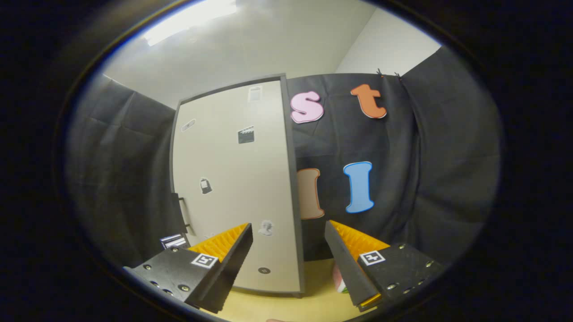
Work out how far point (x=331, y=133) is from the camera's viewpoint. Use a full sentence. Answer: The camera is separated from point (x=331, y=133) by 28.4 in.
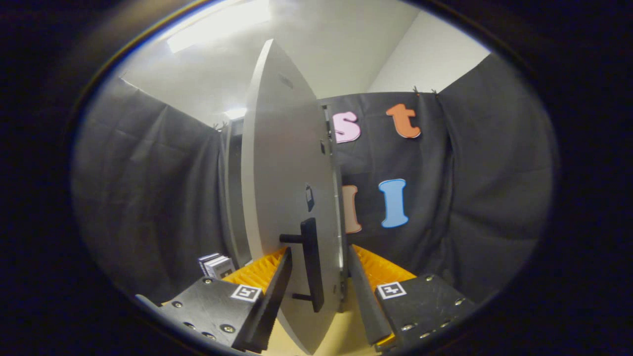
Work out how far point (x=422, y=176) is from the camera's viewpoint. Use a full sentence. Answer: The camera is separated from point (x=422, y=176) by 30.3 in.
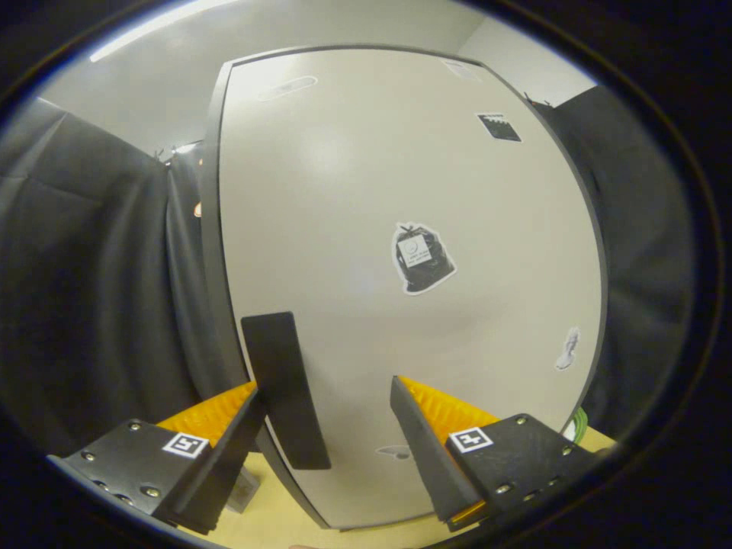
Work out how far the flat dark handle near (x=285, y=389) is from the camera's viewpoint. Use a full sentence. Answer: The camera is separated from the flat dark handle near (x=285, y=389) by 4.5 in.
